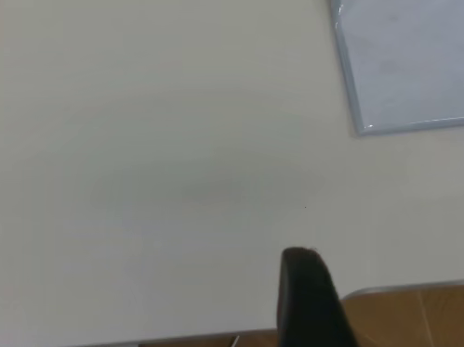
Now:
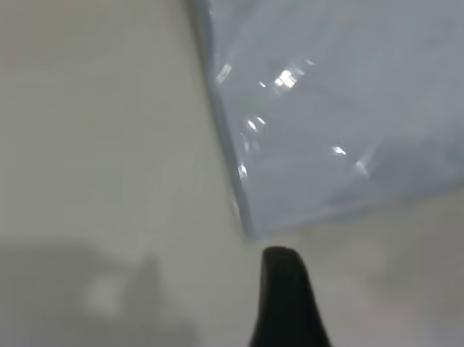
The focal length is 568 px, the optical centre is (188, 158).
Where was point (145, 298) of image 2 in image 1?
[268, 166]
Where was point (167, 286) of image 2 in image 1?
[286, 161]
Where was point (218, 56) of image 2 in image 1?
[343, 7]
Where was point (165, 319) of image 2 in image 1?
[283, 184]
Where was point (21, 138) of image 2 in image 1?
[191, 54]
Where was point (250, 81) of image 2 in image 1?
[369, 25]
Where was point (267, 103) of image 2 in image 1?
[382, 41]
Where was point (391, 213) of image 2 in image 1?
out of view
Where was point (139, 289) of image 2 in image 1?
[263, 159]
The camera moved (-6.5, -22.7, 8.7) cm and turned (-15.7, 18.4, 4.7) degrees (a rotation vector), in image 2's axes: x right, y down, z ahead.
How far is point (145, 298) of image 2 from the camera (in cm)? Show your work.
In image 1: (268, 166)
Lens distortion: small
Corrected for the turn = (268, 166) rotated by (15.7, -18.4, -4.7) degrees = (76, 6)
Shift in y = 6 - 298 = -292 px
Pixels from centre = 6 - 158 = -152 px
Depth = (focal length * move down - pixels from centre * move ahead) / shift = (568 * (-22.7) - (-152) * 8.7) / (-292) = (-12893.6 - (-1322.4)) / (-292) = -11571.2 / (-292) = 39.6 cm
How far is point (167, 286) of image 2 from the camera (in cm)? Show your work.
In image 1: (286, 161)
Lens distortion: small
Corrected for the turn = (286, 161) rotated by (15.7, -18.4, -4.7) degrees = (94, 0)
Shift in y = 0 - 286 = -286 px
Pixels from centre = 0 - 158 = -158 px
Depth = (focal length * move down - pixels from centre * move ahead) / shift = (568 * (-22.7) - (-158) * 8.7) / (-286) = (-12893.6 - (-1374.6)) / (-286) = -11519 / (-286) = 40.3 cm
